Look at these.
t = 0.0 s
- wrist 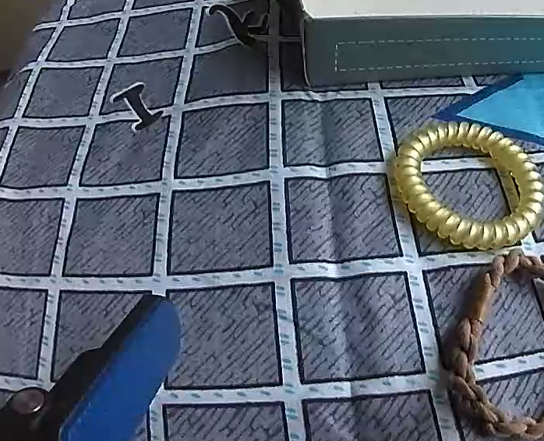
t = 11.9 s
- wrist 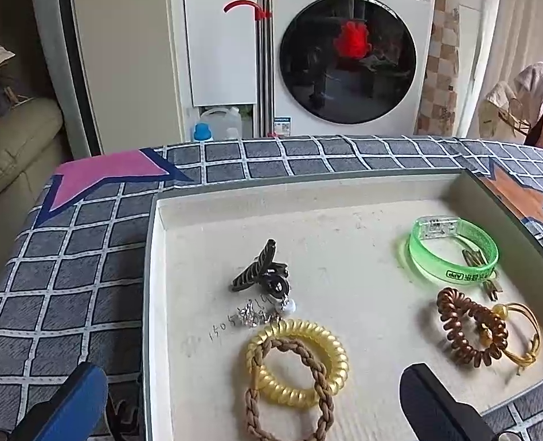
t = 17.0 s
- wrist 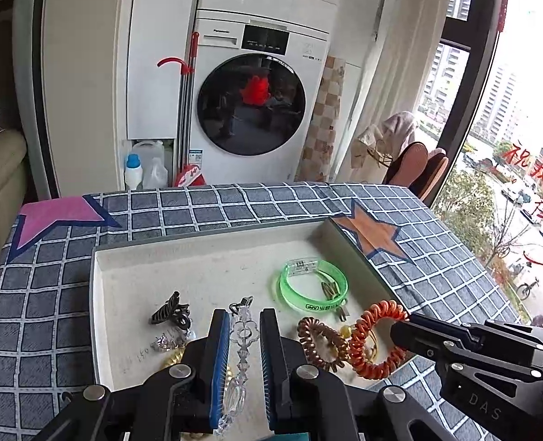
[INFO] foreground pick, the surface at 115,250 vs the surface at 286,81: The surface at 115,250
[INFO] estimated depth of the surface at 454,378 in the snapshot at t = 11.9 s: 17.7 cm
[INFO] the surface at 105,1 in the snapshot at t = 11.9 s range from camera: 71.3 cm
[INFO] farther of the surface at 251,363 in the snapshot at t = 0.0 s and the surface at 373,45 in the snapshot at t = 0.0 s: The surface at 373,45 in the snapshot at t = 0.0 s
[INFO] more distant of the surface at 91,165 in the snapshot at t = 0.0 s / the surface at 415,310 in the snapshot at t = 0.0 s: The surface at 91,165 in the snapshot at t = 0.0 s
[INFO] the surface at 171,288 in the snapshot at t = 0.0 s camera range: 16.1 cm
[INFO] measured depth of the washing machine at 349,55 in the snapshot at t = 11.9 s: 112.7 cm
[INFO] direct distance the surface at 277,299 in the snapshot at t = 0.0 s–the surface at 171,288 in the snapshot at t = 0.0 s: 3.7 cm
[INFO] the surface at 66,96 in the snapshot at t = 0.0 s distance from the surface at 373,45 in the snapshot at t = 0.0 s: 14.9 cm
